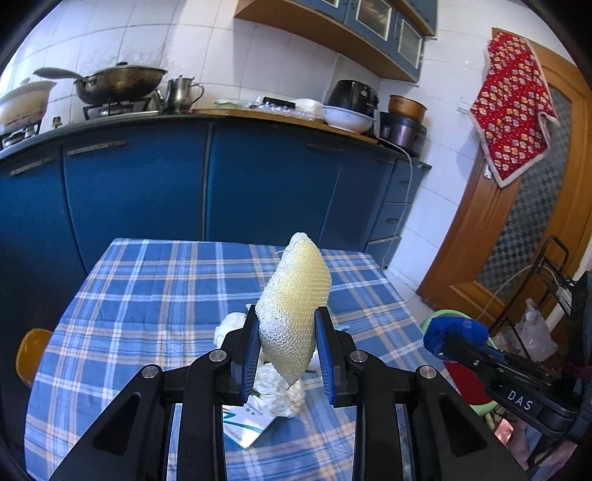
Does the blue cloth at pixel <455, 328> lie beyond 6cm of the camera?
Yes
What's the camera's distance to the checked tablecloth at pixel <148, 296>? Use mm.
It's 286mm away.
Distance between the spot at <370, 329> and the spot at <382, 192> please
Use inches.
My estimate is 34.1in.
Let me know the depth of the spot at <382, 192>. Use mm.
Approximately 1009mm.
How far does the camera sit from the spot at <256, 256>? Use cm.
I'd say 42.4cm.
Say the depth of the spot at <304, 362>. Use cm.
It's 10.7cm away.
